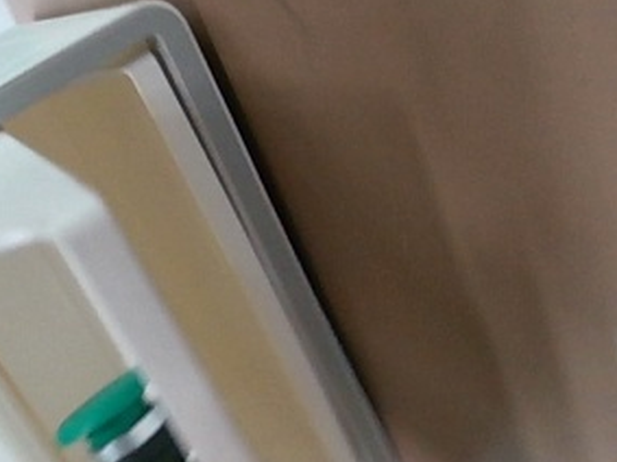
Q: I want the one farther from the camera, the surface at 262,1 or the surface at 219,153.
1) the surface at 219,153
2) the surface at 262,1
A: 1
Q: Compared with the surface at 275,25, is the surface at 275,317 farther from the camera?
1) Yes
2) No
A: 1
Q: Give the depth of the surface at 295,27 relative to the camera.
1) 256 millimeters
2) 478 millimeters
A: 1
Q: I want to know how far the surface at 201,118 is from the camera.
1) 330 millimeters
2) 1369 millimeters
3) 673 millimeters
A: 1
